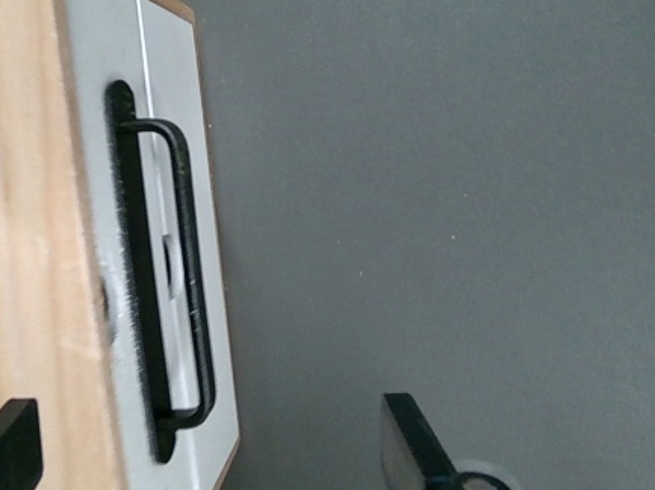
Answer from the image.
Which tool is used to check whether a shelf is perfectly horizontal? A spirit level
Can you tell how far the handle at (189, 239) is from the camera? Estimated at 30cm.
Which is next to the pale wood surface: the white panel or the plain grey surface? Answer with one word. Panel
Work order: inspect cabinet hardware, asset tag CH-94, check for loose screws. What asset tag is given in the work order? The asset tag is CH-94.
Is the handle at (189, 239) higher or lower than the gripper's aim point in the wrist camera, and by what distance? Looks like 4cm up.
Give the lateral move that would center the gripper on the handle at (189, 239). 2cm to the left, approximately.
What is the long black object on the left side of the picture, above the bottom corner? It is a black pull handle with a long backing plate.
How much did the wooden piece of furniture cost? The photo doesn't show a price, so I can't tell what it cost.
